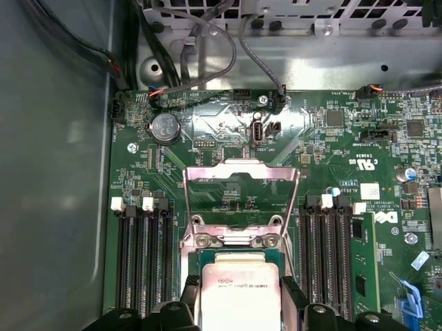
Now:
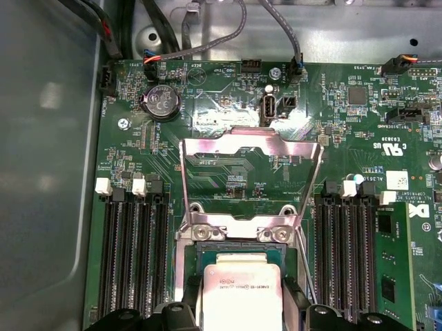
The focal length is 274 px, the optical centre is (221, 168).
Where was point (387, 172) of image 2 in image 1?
[361, 185]
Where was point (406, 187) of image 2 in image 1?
[377, 197]
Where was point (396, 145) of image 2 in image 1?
[369, 160]
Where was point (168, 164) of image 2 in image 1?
[171, 182]
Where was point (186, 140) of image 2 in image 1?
[188, 168]
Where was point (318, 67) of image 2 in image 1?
[300, 93]
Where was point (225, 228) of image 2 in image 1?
[222, 237]
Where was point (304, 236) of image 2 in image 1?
[290, 241]
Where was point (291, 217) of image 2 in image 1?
[278, 226]
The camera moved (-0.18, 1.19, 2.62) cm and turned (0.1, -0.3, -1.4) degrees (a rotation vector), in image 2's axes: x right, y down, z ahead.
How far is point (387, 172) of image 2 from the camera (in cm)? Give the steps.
Match in image 1: (361, 185)
Lens distortion: small
Without the rotation = (361, 185) rotated by (-0.1, 0.3, 1.4) degrees = (362, 189)
Parallax in x = 362 - 387 = -25 px
Pixels from centre = 362 - 221 = 141 px
Depth = (focal length * move right - pixels from centre * move ahead) / parallax = (274 * (-0.18) - 141 * 2.62) / (-25) = (-49.32 - 369.42) / (-25) = -418.74 / (-25) = 16.7 cm
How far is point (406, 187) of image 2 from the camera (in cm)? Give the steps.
Match in image 1: (377, 197)
Lens distortion: small
Without the rotation = (377, 197) rotated by (-0.1, 0.3, 1.4) degrees = (378, 201)
Parallax in x = 378 - 406 = -28 px
Pixels from centre = 378 - 221 = 157 px
Depth = (focal length * move right - pixels from centre * move ahead) / parallax = (274 * (-0.18) - 157 * 2.62) / (-28) = (-49.32 - 411.34) / (-28) = -460.66 / (-28) = 16.5 cm
